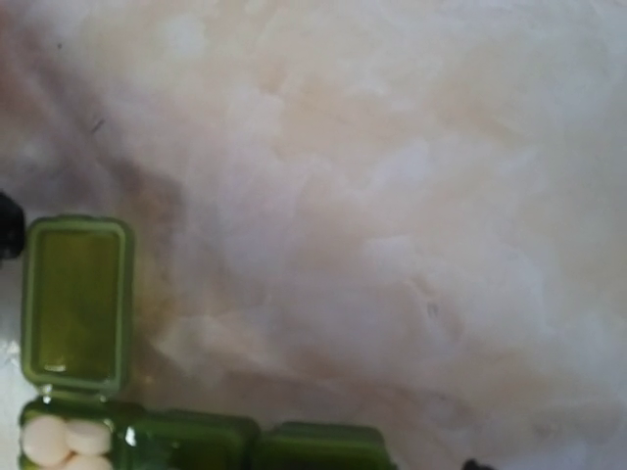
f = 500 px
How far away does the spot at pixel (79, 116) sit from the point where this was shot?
143 millimetres from the camera.
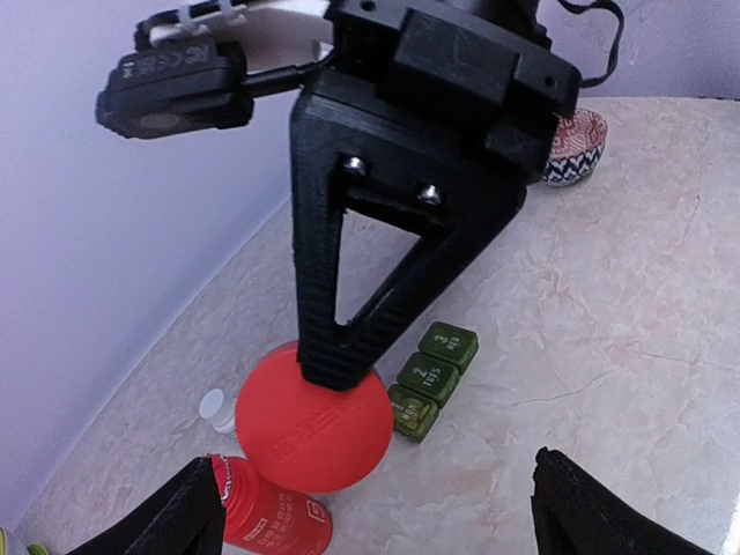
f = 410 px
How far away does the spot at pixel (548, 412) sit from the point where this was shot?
243 millimetres from the camera.
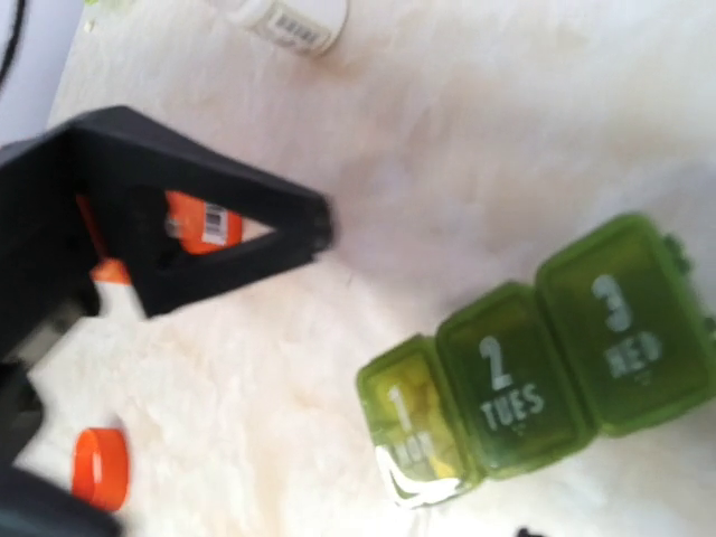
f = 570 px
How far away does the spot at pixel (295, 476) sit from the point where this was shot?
204 millimetres from the camera.
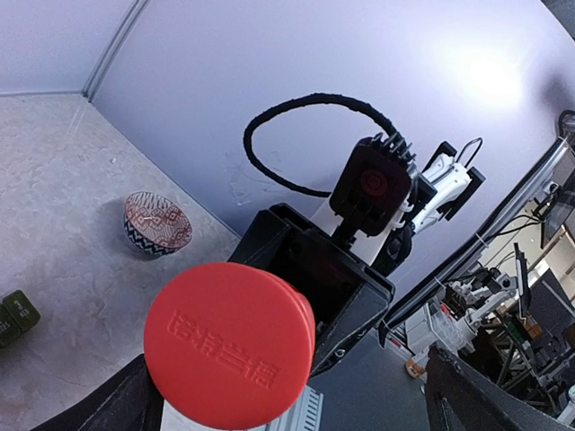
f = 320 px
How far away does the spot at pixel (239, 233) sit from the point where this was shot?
777 millimetres from the camera.
